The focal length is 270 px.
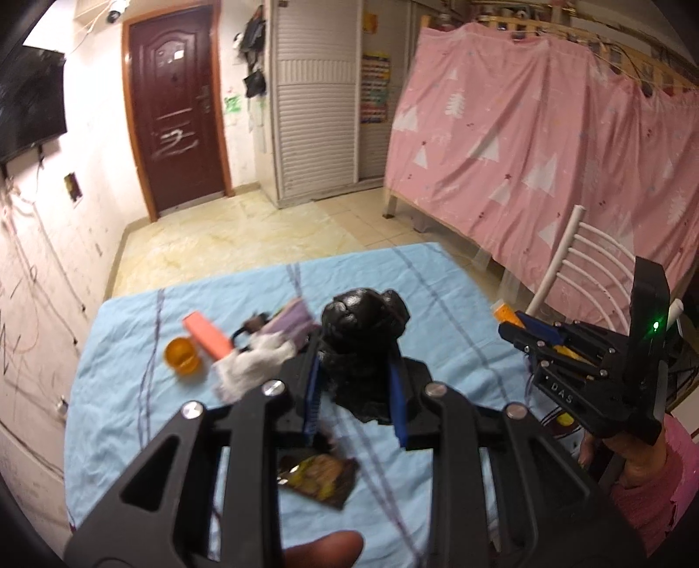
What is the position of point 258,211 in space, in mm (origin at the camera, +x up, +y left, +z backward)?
(547, 796, -2116)

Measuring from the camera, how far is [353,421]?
0.22 metres

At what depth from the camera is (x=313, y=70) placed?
1.56 m

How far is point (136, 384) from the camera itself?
0.21 m

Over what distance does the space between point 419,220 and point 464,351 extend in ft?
5.74

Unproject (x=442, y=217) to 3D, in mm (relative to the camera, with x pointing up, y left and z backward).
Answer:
(366, -548, -1577)

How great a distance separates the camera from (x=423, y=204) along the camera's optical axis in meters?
1.67

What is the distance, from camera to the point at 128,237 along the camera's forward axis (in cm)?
182.0

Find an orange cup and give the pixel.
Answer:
(183,356)

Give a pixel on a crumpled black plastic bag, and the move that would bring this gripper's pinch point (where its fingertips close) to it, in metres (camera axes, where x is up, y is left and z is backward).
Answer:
(365, 323), offset (0.019, -0.004, 0.041)

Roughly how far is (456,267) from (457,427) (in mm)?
365

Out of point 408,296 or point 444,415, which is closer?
point 444,415

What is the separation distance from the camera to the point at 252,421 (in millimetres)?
61

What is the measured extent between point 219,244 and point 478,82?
197.3 cm

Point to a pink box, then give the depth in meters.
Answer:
[207,334], 0.251 meters

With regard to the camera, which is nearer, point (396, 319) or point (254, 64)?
point (396, 319)

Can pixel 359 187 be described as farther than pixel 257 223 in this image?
Yes

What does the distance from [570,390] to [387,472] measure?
15.3 cm

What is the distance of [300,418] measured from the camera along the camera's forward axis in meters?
0.07

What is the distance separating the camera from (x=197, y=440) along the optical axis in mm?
53

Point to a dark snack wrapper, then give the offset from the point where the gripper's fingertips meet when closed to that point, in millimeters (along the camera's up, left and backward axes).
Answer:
(316, 478), offset (-120, 28, -32)
